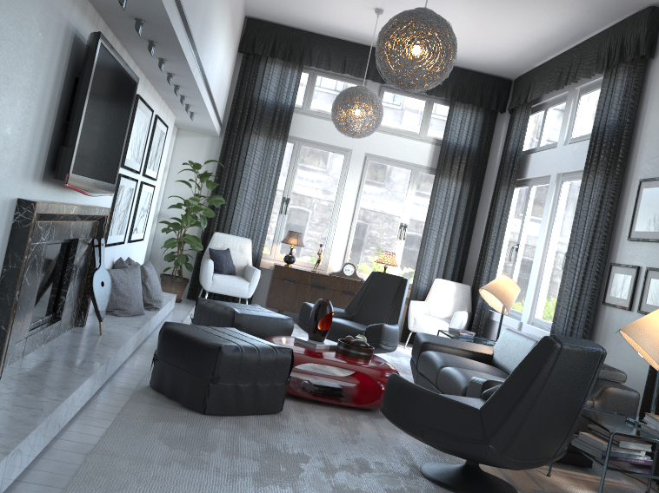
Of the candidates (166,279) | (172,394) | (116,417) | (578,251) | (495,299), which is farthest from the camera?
(166,279)

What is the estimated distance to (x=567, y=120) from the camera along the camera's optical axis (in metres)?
7.41

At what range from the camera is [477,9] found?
6830 mm

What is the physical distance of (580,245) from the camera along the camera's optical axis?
6.31 meters

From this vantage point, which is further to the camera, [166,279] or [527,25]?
[166,279]

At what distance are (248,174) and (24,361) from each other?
17.5ft

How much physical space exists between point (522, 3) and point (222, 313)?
361 centimetres

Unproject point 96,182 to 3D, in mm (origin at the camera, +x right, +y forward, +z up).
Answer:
(-1233, 4066, 338)

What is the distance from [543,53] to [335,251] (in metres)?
3.18

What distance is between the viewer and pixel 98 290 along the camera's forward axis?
15.4ft

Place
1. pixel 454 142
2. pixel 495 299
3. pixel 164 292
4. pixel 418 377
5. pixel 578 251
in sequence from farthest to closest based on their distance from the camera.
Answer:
pixel 454 142
pixel 164 292
pixel 495 299
pixel 578 251
pixel 418 377

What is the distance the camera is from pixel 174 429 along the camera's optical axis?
3615 mm

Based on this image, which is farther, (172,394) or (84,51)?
(172,394)

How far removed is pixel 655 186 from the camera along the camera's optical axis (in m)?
5.46

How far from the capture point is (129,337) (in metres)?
4.86

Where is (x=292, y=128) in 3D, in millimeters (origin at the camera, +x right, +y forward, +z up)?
(-430, 8915, 1380)

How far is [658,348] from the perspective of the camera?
3.93m

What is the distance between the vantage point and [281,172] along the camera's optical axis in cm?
895

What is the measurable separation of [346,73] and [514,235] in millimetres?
2628

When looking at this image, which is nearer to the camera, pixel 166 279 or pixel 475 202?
pixel 166 279

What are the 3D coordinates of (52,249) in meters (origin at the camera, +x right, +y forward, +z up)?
(-1.44, 4.03, -0.02)

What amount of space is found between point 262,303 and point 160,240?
1.37 metres

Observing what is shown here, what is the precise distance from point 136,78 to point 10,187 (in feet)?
5.27
